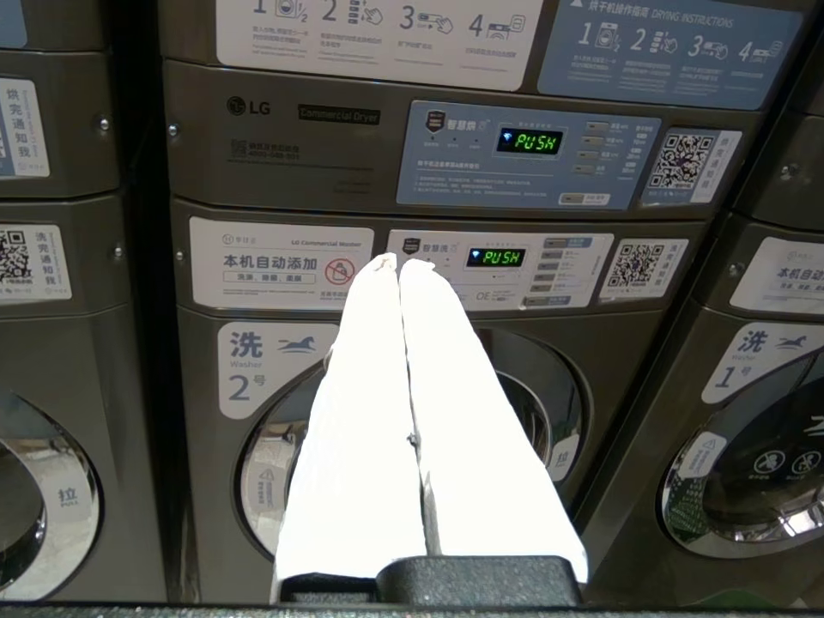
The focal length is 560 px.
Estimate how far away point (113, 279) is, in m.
0.618
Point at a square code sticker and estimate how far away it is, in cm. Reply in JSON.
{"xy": [12, 263], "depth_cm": 56.5}
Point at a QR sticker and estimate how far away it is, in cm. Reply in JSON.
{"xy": [687, 147], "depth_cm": 61.6}
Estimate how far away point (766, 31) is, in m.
0.559
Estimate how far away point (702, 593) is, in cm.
118.7
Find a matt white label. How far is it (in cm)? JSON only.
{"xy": [439, 41], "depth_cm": 50.2}
